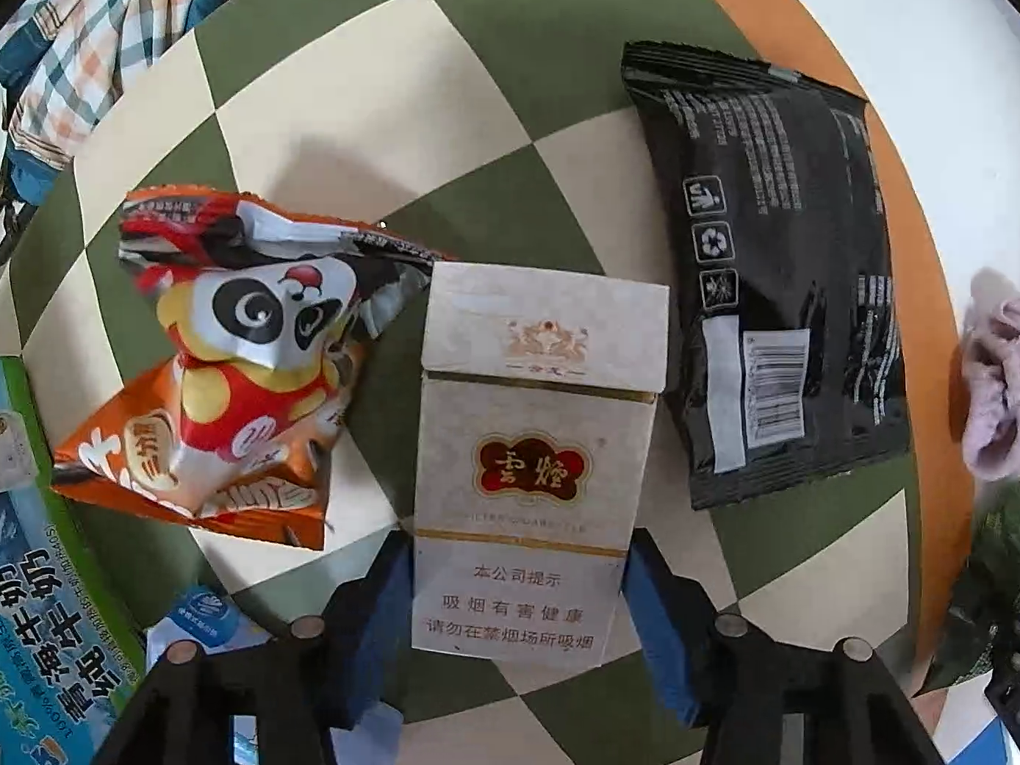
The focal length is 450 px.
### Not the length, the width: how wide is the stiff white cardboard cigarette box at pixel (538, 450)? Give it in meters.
0.052 meters or so.

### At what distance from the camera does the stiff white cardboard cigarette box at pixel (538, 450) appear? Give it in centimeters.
About 10.1 centimeters from the camera.

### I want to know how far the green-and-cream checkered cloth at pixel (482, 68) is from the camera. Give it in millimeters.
Roughly 91 millimeters from the viewpoint.

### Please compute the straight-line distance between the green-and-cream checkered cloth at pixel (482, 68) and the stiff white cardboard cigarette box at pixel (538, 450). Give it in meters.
Best guess: 0.100 meters.

